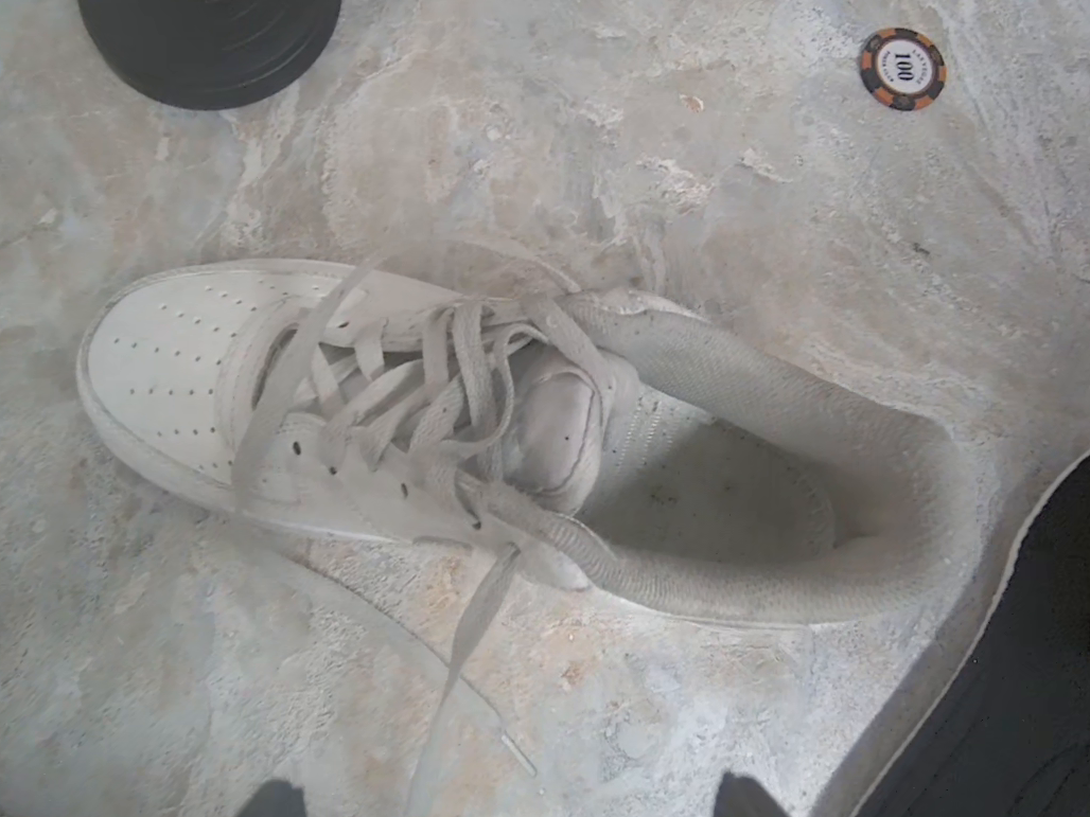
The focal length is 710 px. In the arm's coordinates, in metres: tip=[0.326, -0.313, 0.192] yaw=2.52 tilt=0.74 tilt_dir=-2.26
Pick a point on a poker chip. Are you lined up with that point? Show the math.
Poker chip: at (900, 59)
Spot straight below the gripper: (487, 679)
Error right in the image ≈ 0.191 m
Error up in the image ≈ 0.254 m
Image right, in the arm's axes = (cos(yaw), sin(yaw)) = (cos(2.52), sin(2.52)) = (-0.813, 0.582)
Image up, in the arm's axes = (-sin(yaw), cos(yaw)) = (-0.582, -0.813)
Move = error right × image right + error up × image up = 0.191 × (-0.813, 0.582) + 0.254 × (-0.582, -0.813) = (-0.303, -0.095) m
Target = tip + move = (0.326, -0.313) + (-0.303, -0.095) = (0.023, -0.408) m
Length of the move = √((-0.303)² + (-0.095)²) = 0.318 m
Lined up (within 0.02 m)? 0.318 ≥ 0.02, so no
